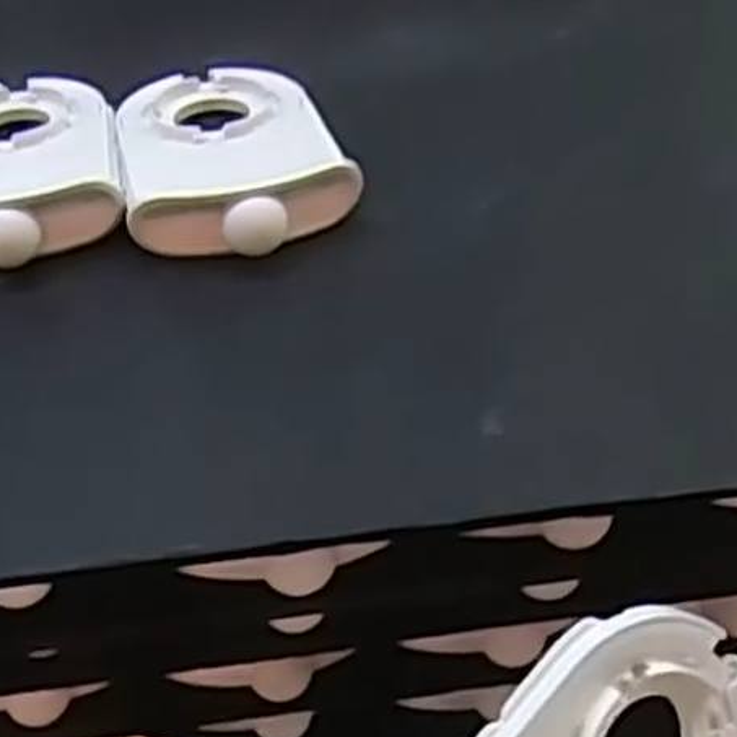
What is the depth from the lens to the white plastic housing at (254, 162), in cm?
30.7
